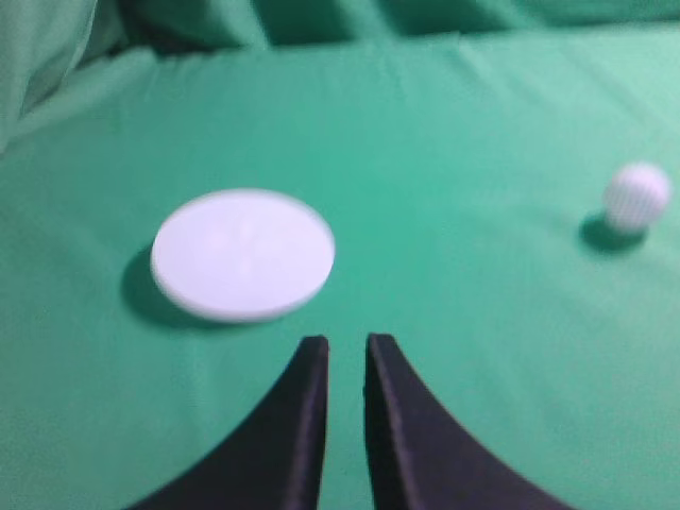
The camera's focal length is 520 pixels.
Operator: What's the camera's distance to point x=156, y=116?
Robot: 20.5 in
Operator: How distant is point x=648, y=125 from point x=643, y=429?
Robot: 12.9 in
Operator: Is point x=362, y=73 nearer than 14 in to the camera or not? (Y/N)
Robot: N
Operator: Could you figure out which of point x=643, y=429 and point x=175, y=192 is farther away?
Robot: point x=175, y=192
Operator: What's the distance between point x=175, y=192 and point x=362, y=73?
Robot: 11.0 in
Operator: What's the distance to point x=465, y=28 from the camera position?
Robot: 27.3 in
